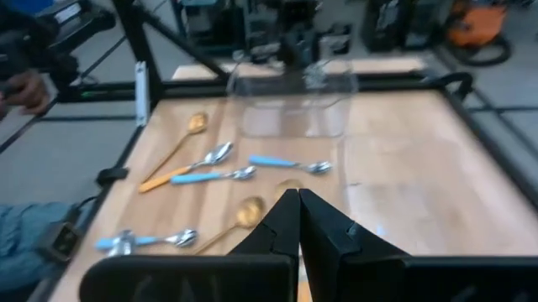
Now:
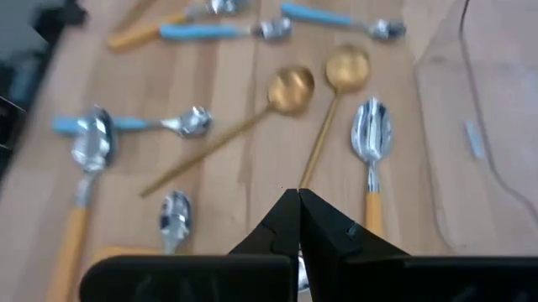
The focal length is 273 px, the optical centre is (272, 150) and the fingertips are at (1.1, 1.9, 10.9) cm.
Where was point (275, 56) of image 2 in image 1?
[243, 191]
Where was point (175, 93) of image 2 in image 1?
[176, 218]
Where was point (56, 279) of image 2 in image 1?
out of view
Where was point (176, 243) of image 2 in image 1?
out of view
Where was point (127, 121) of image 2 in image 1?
[143, 238]
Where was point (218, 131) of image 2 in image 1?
[202, 242]
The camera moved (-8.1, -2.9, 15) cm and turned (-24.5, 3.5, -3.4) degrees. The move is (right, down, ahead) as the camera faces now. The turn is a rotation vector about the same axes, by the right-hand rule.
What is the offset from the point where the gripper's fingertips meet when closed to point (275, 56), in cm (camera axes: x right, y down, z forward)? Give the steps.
In image 1: (243, 191)
Lens distortion: small
With the camera's turn undone = (243, 191) rotated by (24.5, -3.5, 3.4) degrees = (226, 69)
Parallax in x = 226 − 275 = -49 px
Pixels from centre = 226 − 272 = -46 px
Depth = (focal length × move right − pixels from centre × move ahead) ÷ parallax = (273 × (-8.1) − (-46) × 15) ÷ (-49) = (-2211.3 − (-690)) ÷ (-49) = -1521.3 ÷ (-49) = 31.0 cm
Right of the camera = (x − centre x) × depth ÷ focal length = (275 − 272) × 31.0 ÷ 273 = 0.3 cm
Down from the camera = (y − centre y) × depth ÷ focal length = (56 − 150) × 31.0 ÷ 273 = -10.7 cm
From the fingertips = (right, down, depth) − fingertips = (0.3, -10.7, 31.0) − (1.1, 1.9, 10.9) = (-0.8, -12.6, 20.1) cm
Is that point where the fingertips would close? no
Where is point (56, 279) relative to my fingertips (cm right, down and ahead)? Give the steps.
In image 1: out of view, so can't triangulate
Depth by eye ≈ 21.8 cm
Right of the camera ≈ -17.5 cm
Down from the camera ≈ 10.5 cm
From the fingertips = (right, down, depth) − fingertips = (-17.5, 10.5, 21.8) − (1.1, 1.9, 10.9) = (-18.6, 8.6, 10.9) cm
Is that point where the fingertips would close? no
